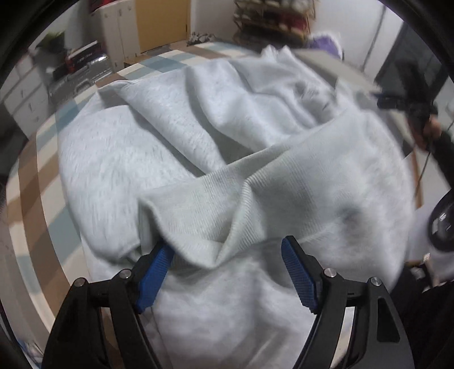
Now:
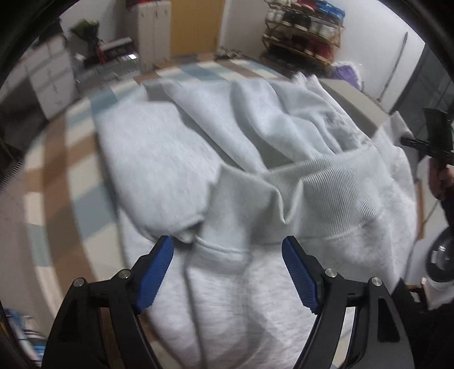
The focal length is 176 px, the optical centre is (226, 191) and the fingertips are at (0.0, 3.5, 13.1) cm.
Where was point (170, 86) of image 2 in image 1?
[121, 87]
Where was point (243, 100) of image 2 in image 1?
[196, 87]
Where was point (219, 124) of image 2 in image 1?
[168, 119]
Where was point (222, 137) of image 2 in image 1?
[170, 134]
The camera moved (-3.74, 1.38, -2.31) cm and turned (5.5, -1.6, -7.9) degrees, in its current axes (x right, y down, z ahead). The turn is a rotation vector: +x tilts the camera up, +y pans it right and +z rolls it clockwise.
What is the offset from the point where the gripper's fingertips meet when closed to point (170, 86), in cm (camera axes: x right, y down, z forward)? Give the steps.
In image 1: (121, 87)
Lens distortion: too large to triangulate
Depth by eye ≈ 23.5 cm
Right of the camera ≈ -9.0 cm
Down from the camera ≈ -16.7 cm
Offset = (right, down, depth) - fingertips = (-9.0, -16.7, 23.5) - (0.0, 3.5, 13.1) = (-9.0, -20.2, 10.4) cm
Would closing now pinch that exact spot? no
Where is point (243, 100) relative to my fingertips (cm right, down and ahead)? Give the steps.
In image 1: (196, 87)
Lens distortion: too large to triangulate
Depth by eye ≈ 24.1 cm
Right of the camera ≈ 2.6 cm
Down from the camera ≈ -13.7 cm
Offset = (right, down, depth) - fingertips = (2.6, -13.7, 24.1) - (0.0, 3.5, 13.1) = (2.6, -17.2, 11.0) cm
Would closing now pinch that exact spot? no
